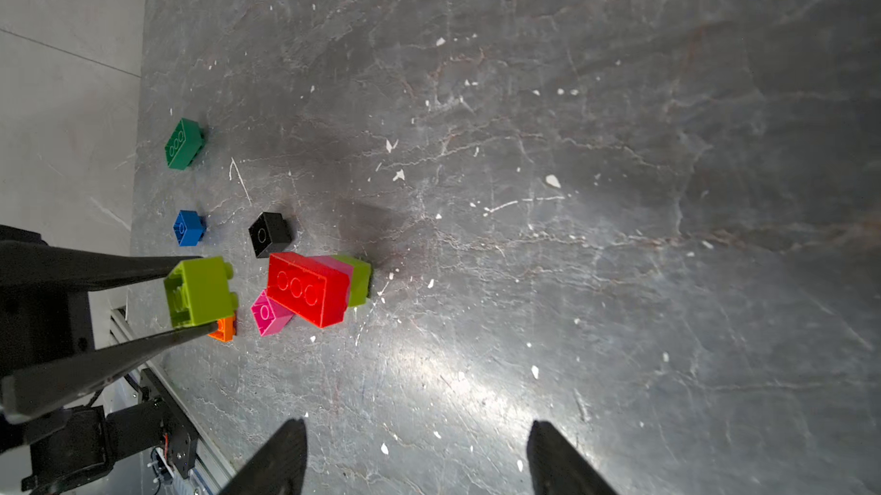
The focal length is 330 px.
How far is the stacked bricks near (307,289) in front of your fingers, counting only the direction they point (millimeters)?
Answer: 122 mm
hmm, the stacked bricks near (307,289)... left of my hand or right?
Answer: left
